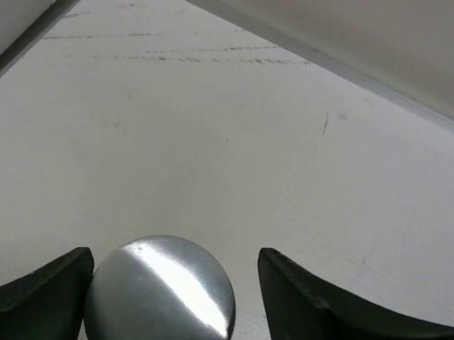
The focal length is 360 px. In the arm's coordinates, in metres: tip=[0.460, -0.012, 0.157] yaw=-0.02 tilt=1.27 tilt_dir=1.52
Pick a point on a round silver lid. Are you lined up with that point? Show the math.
Round silver lid: pixel (160, 312)
Spot straight below the gripper: (174, 257)
Offset right in the image ~ -0.005 m
Offset up in the image ~ -0.023 m
Image right, in the arm's axes = (cos(yaw), sin(yaw)) = (cos(-0.02), sin(-0.02)) = (1.000, -0.020)
Image up, in the arm's axes = (-sin(yaw), cos(yaw)) = (0.020, 1.000)
Move = offset right * image right + offset up * image up = -0.005 * (1.000, -0.020) + (-0.023) * (0.020, 1.000) = (-0.005, -0.023) m
Target = tip + move = (0.460, -0.012) + (-0.005, -0.023) = (0.455, -0.035) m
Distance to move = sqrt((-0.005)**2 + (-0.023)**2) = 0.024 m
Lined up (within 0.02 m)? 0.024 >= 0.02, so no
